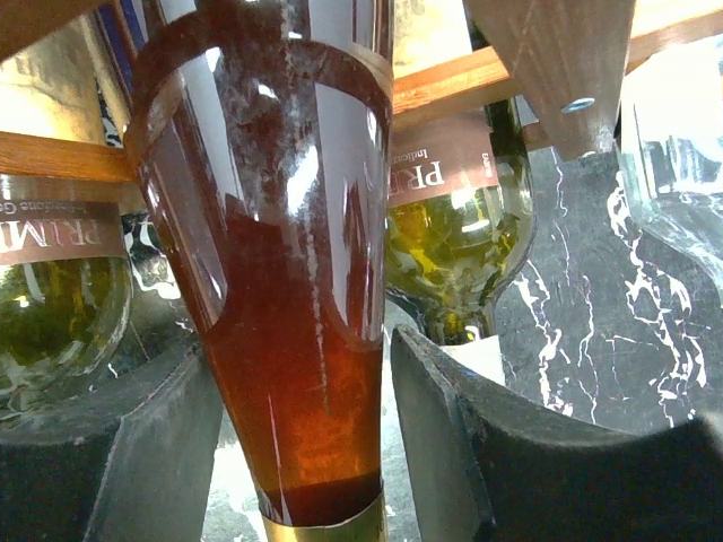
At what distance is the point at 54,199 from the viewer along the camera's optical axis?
11.8 centimetres

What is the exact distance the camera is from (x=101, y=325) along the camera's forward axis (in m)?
0.14

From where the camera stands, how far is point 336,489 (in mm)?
107

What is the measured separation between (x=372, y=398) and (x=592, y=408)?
10.26 inches

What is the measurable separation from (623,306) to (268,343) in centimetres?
30.4

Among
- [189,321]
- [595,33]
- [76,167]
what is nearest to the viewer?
[595,33]

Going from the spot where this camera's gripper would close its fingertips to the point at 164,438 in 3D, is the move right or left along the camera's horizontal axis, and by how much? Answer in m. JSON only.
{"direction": "left", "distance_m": 0.019}

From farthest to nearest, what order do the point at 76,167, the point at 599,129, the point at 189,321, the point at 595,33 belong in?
the point at 189,321
the point at 599,129
the point at 76,167
the point at 595,33

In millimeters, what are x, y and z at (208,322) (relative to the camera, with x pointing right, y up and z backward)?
(-33, -11, -101)

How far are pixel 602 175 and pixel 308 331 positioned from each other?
0.989 ft

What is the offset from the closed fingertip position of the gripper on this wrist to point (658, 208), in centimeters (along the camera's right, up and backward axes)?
(10.6, 3.8, -0.9)

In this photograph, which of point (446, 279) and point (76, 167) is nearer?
point (76, 167)

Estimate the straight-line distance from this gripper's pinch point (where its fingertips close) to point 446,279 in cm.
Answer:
5.5

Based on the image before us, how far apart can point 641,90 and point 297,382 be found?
0.13 metres

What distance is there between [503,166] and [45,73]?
141mm

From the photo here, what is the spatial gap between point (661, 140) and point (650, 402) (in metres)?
0.25

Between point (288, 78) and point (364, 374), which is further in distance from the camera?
point (364, 374)

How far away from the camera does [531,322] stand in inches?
12.14

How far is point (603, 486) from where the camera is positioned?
0.05 metres

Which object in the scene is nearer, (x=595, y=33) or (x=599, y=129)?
(x=595, y=33)

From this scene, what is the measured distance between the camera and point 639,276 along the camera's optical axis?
34.3cm

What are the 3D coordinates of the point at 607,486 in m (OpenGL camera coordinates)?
(0.023, -0.020, -0.048)

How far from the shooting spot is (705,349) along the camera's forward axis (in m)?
0.36

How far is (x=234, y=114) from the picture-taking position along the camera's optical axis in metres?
0.09

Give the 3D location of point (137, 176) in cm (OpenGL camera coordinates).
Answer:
(-4.9, 2.1, -10.2)

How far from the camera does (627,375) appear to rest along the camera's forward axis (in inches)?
13.14

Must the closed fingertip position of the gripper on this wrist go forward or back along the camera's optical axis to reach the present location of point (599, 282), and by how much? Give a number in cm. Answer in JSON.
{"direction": "forward", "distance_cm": 18.1}
